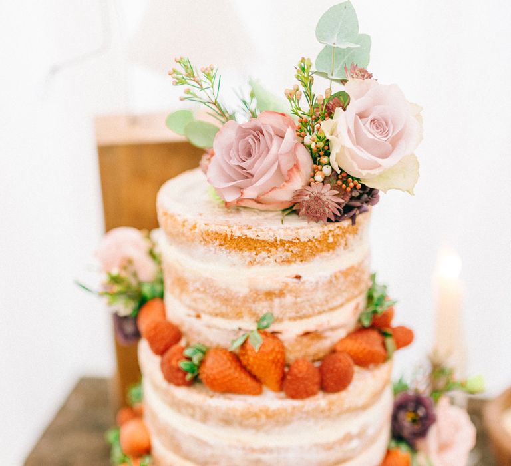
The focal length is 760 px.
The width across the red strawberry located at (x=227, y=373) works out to 3 centimetres.
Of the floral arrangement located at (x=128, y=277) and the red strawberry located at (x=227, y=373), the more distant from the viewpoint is the floral arrangement.
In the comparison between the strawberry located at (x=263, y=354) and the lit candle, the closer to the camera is the strawberry.
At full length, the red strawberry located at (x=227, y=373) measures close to 4 centimetres.
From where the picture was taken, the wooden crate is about 72 centimetres away.
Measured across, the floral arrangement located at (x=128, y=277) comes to 7 centimetres.
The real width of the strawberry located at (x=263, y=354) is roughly 3 centimetres.
